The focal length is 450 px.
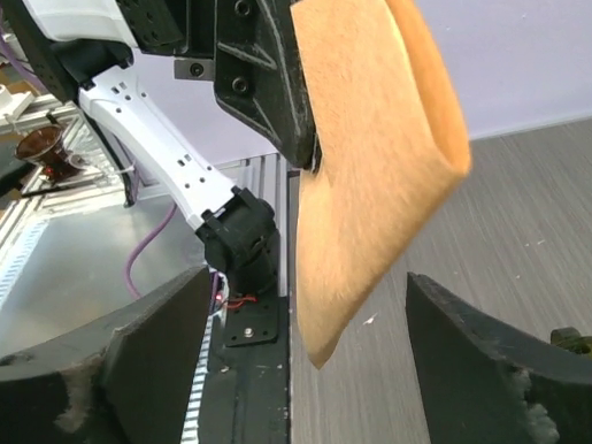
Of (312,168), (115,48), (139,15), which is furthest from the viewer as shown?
(115,48)

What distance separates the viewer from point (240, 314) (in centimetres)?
58.6

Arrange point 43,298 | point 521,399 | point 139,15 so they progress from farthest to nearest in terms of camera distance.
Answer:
point 43,298, point 139,15, point 521,399

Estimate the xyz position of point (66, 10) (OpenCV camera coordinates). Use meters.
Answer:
(-0.199, -0.183, 0.397)

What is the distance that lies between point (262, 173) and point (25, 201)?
517 millimetres

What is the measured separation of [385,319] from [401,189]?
48.8 centimetres

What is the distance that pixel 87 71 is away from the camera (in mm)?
484

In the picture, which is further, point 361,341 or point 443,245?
point 443,245

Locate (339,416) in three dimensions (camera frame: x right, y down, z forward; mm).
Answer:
(46, 204, 465)

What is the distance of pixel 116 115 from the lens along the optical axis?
0.49 m

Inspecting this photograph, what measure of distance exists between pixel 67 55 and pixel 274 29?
0.41 meters

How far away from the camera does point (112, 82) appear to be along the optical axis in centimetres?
49.7

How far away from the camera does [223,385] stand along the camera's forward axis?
0.52 m

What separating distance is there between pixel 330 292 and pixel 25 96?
1.43m

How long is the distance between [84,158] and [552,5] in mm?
866

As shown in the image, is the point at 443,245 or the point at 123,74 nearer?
the point at 123,74

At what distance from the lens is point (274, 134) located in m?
0.17

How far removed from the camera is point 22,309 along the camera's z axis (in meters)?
0.71

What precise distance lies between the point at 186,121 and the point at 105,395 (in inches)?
30.60

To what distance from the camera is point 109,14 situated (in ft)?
1.15

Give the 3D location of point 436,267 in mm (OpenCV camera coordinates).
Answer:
(181, 59, 573)

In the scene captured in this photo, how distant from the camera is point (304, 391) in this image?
495 mm

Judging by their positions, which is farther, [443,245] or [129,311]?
[443,245]
